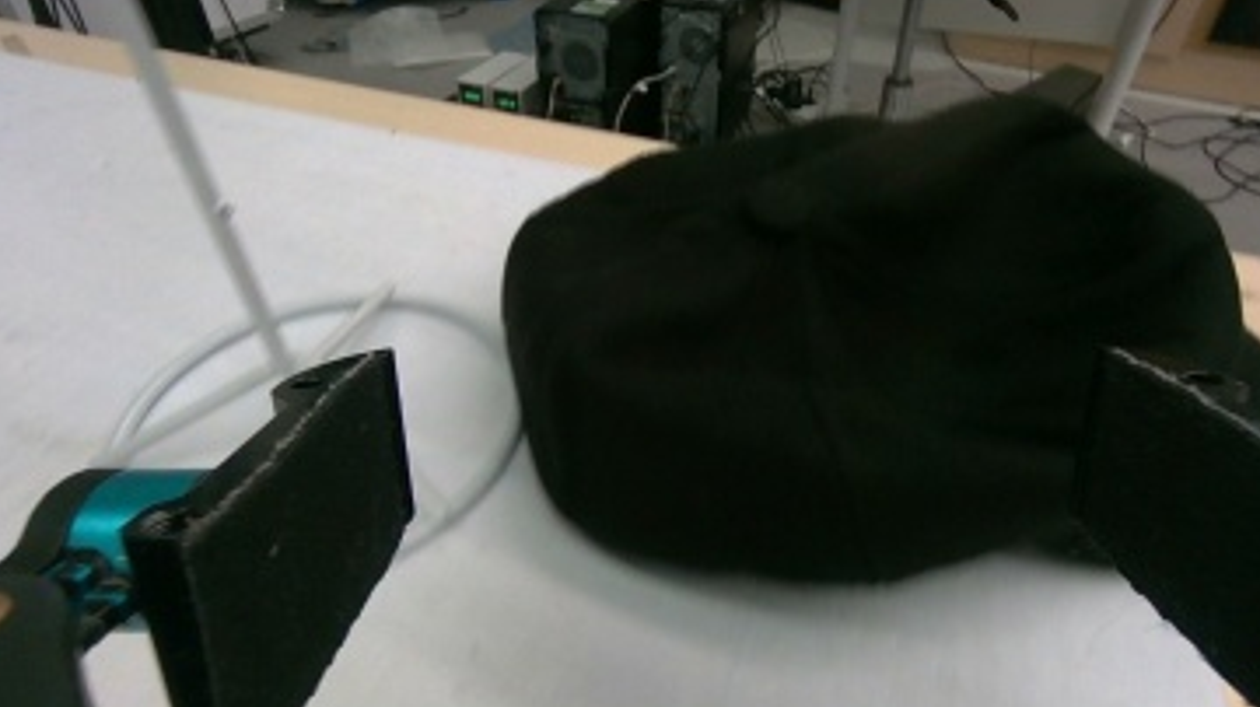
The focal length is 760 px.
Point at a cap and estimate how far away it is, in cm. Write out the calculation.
Position in the image: (869, 337)
Opposite edges: (521, 417), (1232, 275)
Span in the image = √((1232 - 521)² + (417 - 275)²) = 725 px
Physical span ≈ 19.8 cm
Distance from the camera = focal length · physical span / span in the image = 760 · 19.8 / 725 = 20.8 cm
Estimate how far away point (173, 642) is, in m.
0.059
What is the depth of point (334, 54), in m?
2.306
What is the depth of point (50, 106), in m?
0.459
